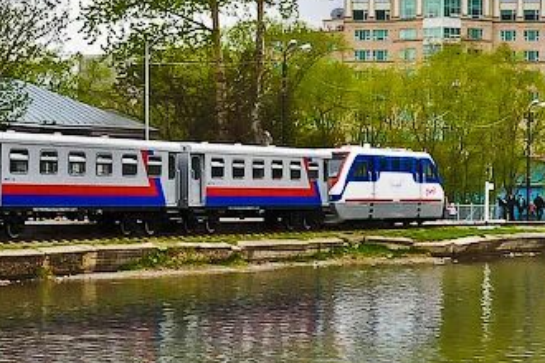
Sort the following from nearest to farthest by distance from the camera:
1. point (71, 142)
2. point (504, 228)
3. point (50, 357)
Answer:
point (50, 357) < point (71, 142) < point (504, 228)

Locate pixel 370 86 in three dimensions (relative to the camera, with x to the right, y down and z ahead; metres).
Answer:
(5.60, -5.44, 74.84)

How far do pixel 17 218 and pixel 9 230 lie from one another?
1.78 ft

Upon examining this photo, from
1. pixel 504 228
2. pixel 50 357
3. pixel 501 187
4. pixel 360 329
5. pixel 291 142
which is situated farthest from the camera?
pixel 501 187

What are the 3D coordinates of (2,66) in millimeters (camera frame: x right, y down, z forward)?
(-10434, -4438, 49755)

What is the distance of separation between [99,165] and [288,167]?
31.1 ft

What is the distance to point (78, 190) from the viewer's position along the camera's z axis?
3854cm

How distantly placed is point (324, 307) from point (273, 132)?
36.3m

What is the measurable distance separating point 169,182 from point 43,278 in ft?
41.7

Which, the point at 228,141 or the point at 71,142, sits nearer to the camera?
the point at 71,142

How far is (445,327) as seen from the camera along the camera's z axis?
22.5 m

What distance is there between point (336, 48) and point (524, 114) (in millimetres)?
11182

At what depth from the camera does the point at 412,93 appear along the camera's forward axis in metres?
74.6

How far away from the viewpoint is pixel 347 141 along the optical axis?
7637 cm

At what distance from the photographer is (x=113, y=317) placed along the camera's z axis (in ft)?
75.1

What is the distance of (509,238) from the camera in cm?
4725

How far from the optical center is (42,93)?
5890cm

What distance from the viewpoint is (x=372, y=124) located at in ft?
246

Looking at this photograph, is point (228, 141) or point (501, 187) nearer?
point (228, 141)

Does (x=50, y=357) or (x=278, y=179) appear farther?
(x=278, y=179)

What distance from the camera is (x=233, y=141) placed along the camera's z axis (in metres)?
55.2

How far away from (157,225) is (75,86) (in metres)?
36.6

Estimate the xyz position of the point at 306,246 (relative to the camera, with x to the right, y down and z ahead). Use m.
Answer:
(1.02, 1.98, 39.66)
